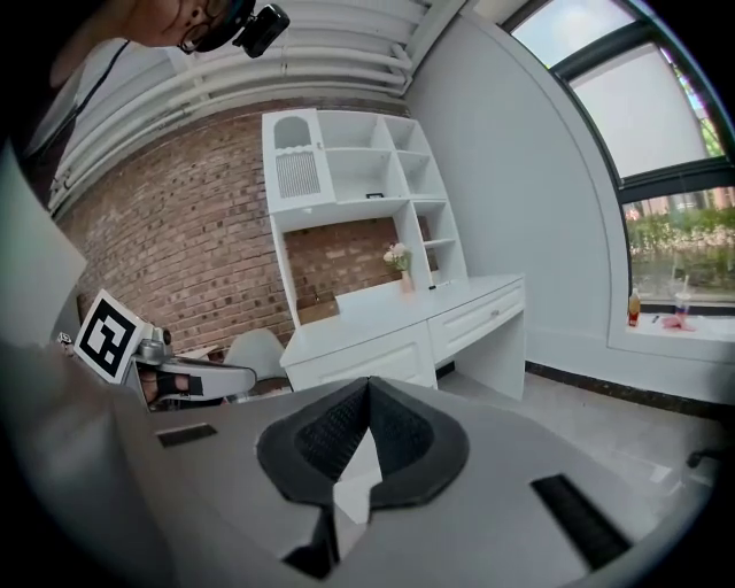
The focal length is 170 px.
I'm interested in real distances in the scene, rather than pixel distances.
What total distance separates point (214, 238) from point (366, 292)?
1009 millimetres

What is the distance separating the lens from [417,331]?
18.61 inches

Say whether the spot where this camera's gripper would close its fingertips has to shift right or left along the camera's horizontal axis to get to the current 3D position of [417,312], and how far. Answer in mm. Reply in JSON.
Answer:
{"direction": "right", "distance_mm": 161}

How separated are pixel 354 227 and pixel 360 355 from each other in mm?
895

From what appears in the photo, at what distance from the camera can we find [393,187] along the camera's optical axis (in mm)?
954

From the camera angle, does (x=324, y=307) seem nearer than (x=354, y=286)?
Yes

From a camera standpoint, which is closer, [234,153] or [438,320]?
[438,320]

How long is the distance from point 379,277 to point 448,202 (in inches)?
26.03

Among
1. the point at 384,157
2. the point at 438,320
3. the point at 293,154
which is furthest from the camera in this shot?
the point at 384,157

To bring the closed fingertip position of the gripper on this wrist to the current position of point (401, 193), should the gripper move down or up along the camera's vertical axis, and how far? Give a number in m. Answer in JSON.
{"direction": "up", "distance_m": 0.620}

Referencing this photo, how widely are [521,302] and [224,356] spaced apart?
1.657 m

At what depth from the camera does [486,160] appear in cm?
83.6

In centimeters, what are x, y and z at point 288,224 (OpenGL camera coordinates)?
(-42.3, 35.7, -82.6)

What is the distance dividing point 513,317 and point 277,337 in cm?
132.2

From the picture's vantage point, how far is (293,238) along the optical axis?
3.218 ft

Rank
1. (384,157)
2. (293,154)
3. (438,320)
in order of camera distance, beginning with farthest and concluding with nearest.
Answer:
(384,157) → (293,154) → (438,320)

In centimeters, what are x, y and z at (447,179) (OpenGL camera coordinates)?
(61.0, 89.2, -116.2)

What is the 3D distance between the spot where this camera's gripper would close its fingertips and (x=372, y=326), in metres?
0.419

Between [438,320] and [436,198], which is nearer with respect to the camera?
[438,320]

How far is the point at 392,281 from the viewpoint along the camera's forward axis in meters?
1.076

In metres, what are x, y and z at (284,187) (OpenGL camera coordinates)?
(-0.385, 0.473, -0.665)

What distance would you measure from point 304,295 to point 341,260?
12.46 inches

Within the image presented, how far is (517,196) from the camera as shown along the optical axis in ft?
2.489

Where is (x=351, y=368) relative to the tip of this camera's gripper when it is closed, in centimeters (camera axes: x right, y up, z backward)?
(-3.8, -13.8, -31.2)

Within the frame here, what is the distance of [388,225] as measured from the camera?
1170 mm

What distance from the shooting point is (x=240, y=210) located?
0.868 metres

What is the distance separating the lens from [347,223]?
3.549ft
